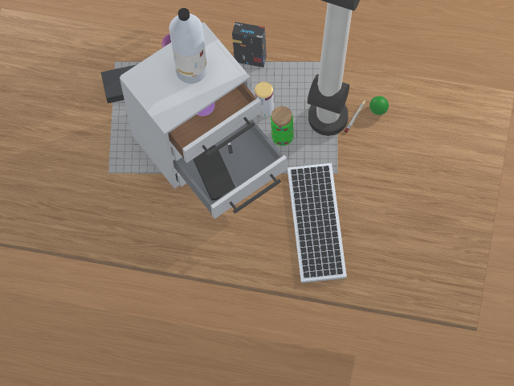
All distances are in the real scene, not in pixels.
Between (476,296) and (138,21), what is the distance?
6.238 feet

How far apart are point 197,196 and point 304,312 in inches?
37.29

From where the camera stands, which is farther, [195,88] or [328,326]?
[328,326]

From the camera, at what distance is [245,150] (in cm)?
506.2

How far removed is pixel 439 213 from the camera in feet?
16.646

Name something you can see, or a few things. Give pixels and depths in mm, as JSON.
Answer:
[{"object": "box", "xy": [249, 44], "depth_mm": 5174}, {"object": "keyboard", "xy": [316, 223], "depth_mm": 5058}]

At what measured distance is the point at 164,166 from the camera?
16.640 ft

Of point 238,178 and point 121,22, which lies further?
point 121,22

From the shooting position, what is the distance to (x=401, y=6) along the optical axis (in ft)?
20.568

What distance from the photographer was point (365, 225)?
5.066 m

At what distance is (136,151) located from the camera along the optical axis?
518.5 centimetres

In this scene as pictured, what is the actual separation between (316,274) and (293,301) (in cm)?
84.2

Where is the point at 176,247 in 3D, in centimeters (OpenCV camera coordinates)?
(-23.1, 15.5, 505.7)

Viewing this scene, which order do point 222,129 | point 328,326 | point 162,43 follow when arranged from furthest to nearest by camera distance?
point 328,326
point 162,43
point 222,129

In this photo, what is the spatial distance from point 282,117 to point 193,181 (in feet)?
1.071

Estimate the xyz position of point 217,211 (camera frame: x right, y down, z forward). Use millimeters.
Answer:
(-111, 51, 4945)

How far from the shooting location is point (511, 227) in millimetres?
5906

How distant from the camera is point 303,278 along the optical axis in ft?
16.369
